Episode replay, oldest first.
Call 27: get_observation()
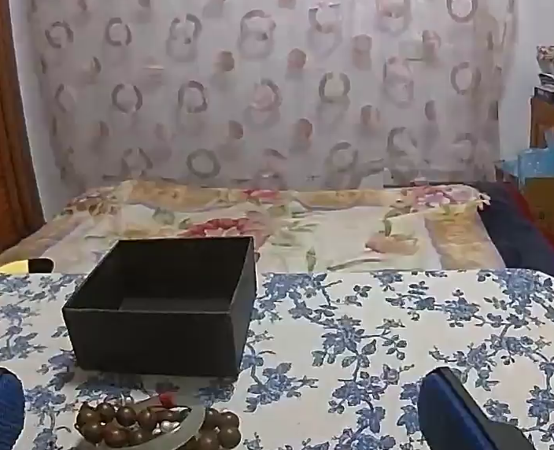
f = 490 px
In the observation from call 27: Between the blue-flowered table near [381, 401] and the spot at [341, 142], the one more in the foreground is the blue-flowered table near [381, 401].
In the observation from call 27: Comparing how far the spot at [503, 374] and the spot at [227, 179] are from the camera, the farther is the spot at [227, 179].
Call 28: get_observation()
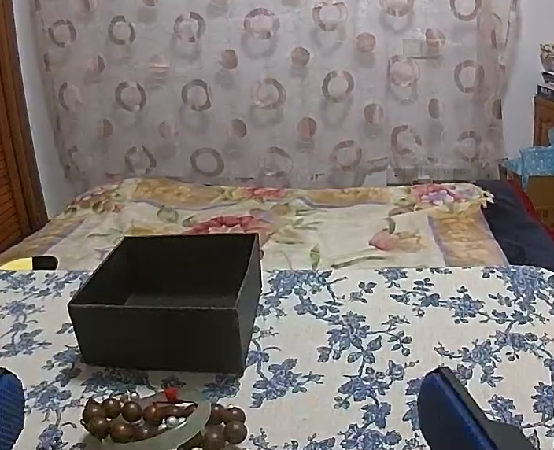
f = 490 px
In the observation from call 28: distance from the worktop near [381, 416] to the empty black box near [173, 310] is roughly 15.6 cm
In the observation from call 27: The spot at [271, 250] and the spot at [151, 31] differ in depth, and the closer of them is the spot at [271, 250].
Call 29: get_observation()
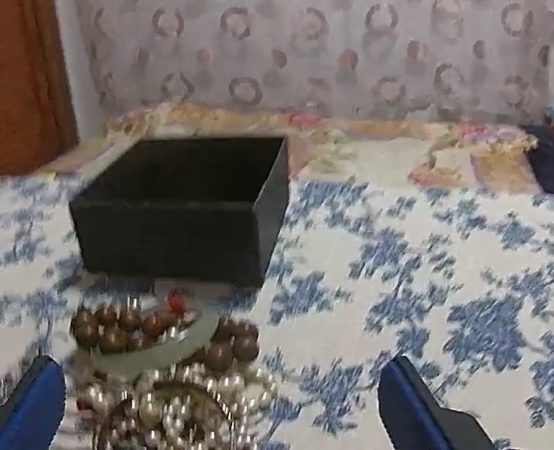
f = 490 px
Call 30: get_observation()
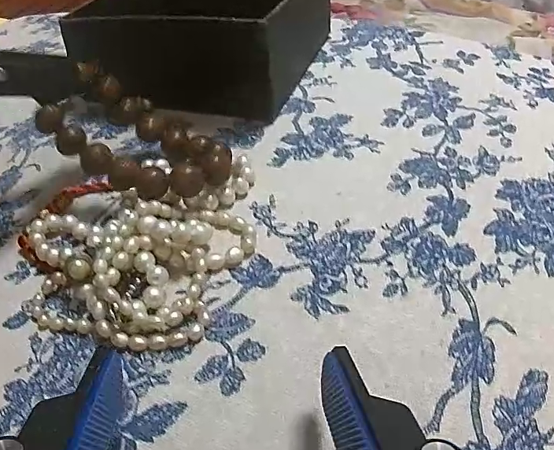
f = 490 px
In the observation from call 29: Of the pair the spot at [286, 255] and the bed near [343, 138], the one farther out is the bed near [343, 138].
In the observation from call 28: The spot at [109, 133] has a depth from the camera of 226.4 cm.
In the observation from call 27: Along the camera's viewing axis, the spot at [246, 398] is 31.6 cm out.
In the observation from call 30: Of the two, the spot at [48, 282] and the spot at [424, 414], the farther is the spot at [48, 282].
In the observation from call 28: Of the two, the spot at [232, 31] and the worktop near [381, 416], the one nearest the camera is the worktop near [381, 416].
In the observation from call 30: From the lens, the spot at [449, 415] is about 13.2 cm away.
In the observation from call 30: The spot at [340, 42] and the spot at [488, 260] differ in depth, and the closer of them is the spot at [488, 260].
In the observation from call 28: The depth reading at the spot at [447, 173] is 220.4 cm.
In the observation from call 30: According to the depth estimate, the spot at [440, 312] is 16.0 cm from the camera.
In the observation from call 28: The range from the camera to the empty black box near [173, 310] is 32.0 cm.
